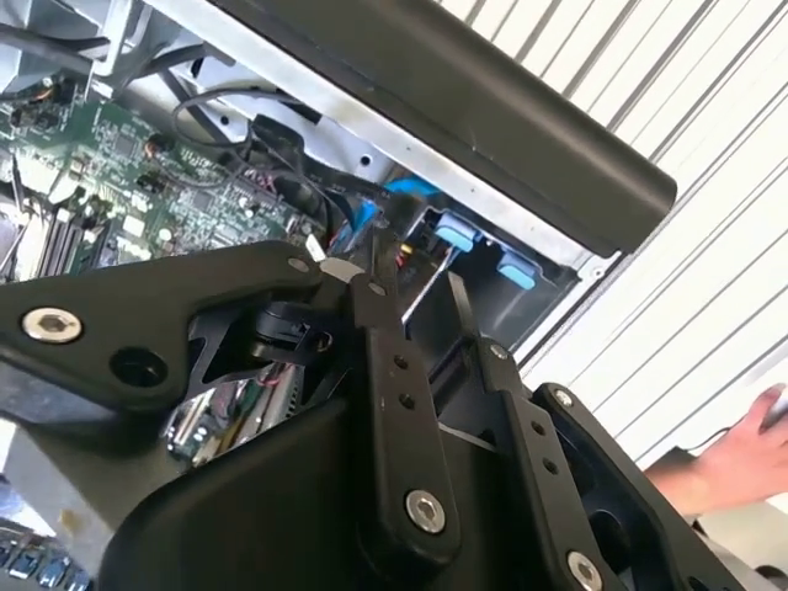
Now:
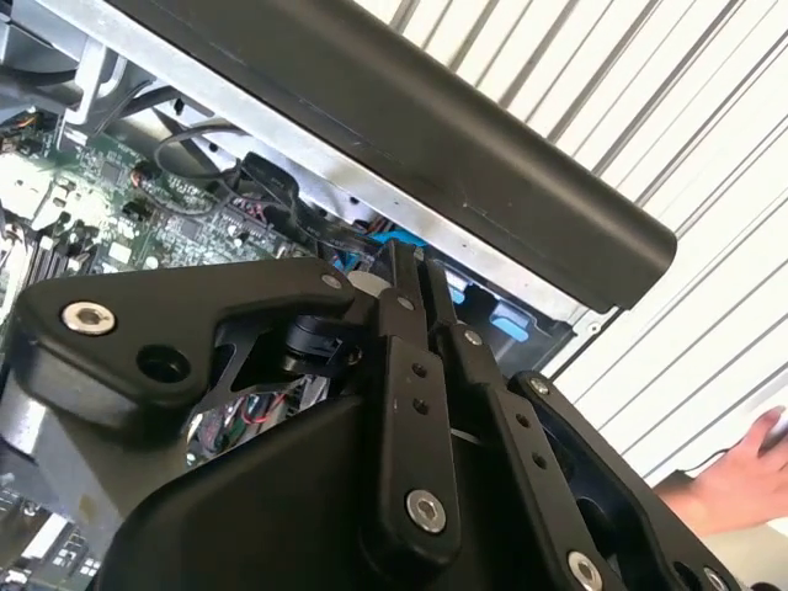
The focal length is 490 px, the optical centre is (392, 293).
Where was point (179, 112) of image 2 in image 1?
[195, 75]
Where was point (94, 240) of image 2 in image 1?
[108, 214]
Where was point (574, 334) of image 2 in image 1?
[579, 279]
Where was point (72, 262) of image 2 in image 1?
[87, 234]
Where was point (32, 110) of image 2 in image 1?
[49, 82]
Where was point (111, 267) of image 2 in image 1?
[125, 241]
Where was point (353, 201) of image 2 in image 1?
[365, 161]
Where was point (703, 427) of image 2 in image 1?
[705, 400]
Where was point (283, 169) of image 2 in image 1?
[292, 128]
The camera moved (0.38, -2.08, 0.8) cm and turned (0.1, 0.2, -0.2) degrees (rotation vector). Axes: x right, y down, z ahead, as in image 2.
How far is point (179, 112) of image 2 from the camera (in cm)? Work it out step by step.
In image 1: (195, 75)
Lens distortion: small
Without the rotation = (195, 75) rotated by (-0.1, -0.2, 0.2) degrees = (194, 75)
Parallax in y = 75 - 112 = -37 px
Pixels from centre = 75 - 293 = -218 px
Depth = (focal length · move down - pixels from centre · move ahead) / parallax = (490 · (-2.08) - (-218) · 0.8) / (-37) = (-1019.2 - (-174.4)) / (-37) = -844.8 / (-37) = 22.8 cm
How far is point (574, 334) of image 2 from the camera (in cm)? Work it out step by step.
In image 1: (579, 279)
Lens distortion: small
Without the rotation = (579, 279) rotated by (-0.1, -0.2, 0.2) degrees = (577, 281)
Parallax in y = 281 - 334 = -53 px
Pixels from centre = 281 - 293 = -12 px
Depth = (focal length · move down - pixels from centre · move ahead) / parallax = (490 · (-2.08) - (-12) · 0.8) / (-53) = (-1019.2 - (-9.6)) / (-53) = -1009.6 / (-53) = 19.0 cm
